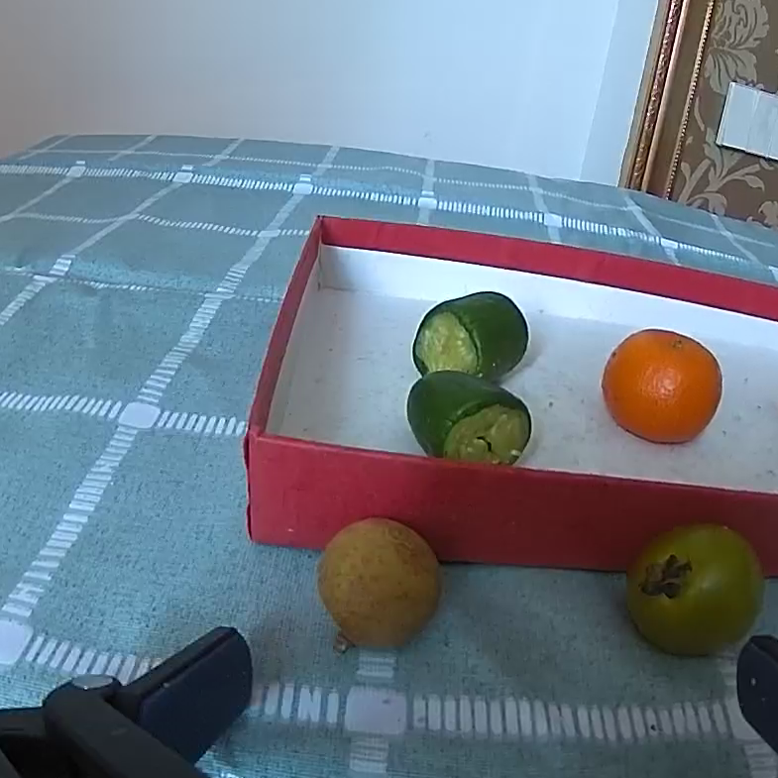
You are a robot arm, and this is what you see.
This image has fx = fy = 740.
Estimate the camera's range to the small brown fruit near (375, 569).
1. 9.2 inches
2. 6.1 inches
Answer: 2
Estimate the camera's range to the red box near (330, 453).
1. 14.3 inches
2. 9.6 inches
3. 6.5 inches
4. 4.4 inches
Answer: 3
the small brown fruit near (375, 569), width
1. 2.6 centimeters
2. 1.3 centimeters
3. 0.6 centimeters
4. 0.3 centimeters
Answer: 1
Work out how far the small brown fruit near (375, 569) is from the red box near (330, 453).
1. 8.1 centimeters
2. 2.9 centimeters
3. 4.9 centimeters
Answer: 2
